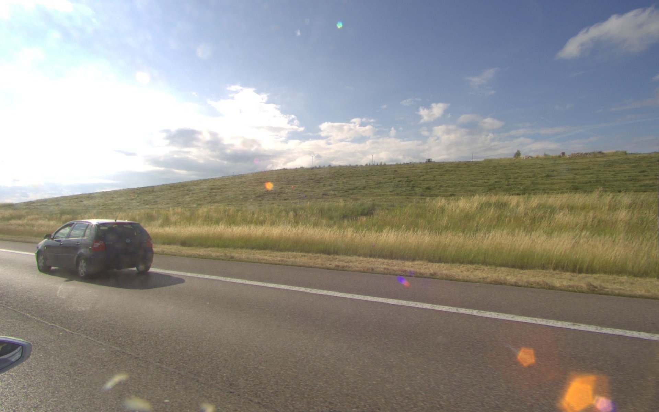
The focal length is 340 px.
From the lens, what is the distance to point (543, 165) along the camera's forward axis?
55378mm

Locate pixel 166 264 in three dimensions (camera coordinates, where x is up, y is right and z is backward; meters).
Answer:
(-1.64, -5.40, -11.12)

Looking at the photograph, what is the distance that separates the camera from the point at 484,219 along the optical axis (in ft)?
71.6

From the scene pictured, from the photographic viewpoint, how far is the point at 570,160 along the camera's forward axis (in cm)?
5844

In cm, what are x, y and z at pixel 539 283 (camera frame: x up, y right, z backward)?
(-152, 466, -750)

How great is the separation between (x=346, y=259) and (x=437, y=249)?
335 cm

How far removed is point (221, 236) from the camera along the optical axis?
1848 centimetres

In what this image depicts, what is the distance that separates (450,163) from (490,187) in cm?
3594

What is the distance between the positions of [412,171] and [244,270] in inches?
2269

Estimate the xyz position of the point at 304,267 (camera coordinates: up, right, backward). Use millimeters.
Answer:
(-1661, -801, -10494)

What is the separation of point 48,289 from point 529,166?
63.5 metres

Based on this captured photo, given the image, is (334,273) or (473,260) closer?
(334,273)

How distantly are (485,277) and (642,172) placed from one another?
42212 millimetres

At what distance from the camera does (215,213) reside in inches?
1445

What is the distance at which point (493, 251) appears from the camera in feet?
36.9

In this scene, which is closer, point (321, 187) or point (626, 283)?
point (626, 283)

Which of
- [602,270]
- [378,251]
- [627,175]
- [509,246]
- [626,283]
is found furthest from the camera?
[627,175]

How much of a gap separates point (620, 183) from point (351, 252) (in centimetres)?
3390

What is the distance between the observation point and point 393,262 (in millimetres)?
11772

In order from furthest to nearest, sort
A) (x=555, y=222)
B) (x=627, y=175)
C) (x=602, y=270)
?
(x=627, y=175) → (x=555, y=222) → (x=602, y=270)

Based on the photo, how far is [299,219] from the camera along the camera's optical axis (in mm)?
28251

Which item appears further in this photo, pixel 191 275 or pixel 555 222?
pixel 555 222

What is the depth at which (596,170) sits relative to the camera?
42.0 m
